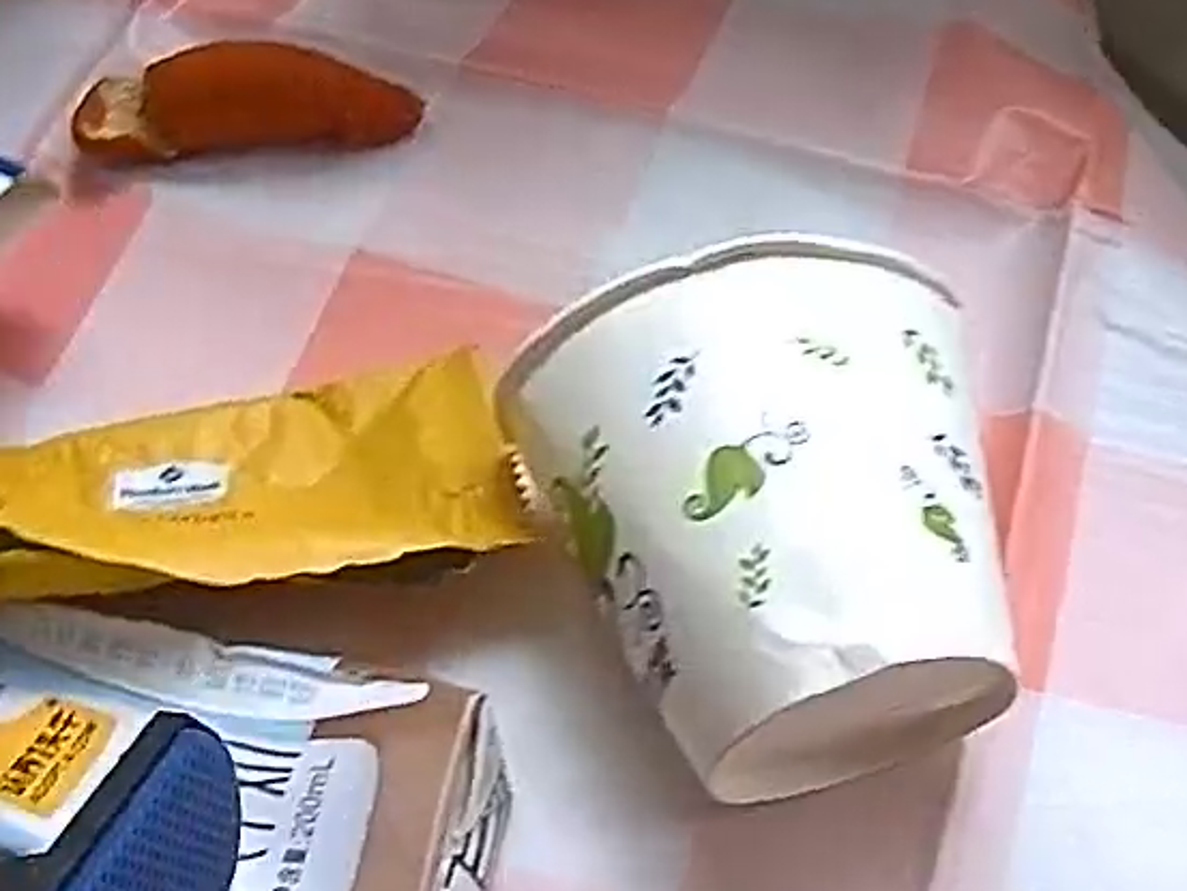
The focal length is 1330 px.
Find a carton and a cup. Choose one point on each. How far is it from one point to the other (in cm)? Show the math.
Carton: at (361, 793), depth ≈ 18.6 cm
Cup: at (782, 507), depth ≈ 19.8 cm
Offset across the image ≈ 7.7 cm
Depth offset = 19.8 - 18.6 = 1.2 cm
Straight-line distance = √(offset across the image² + depth offset²) = √(7.7² + 1.2²) = 7.8 cm
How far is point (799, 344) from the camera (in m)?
0.217
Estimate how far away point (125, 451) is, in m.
0.239
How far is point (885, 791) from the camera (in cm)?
22.1
